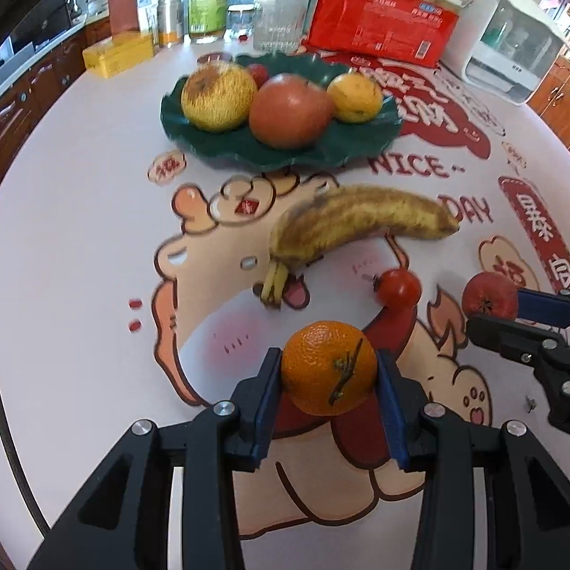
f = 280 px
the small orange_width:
37 millimetres
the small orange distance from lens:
97 millimetres
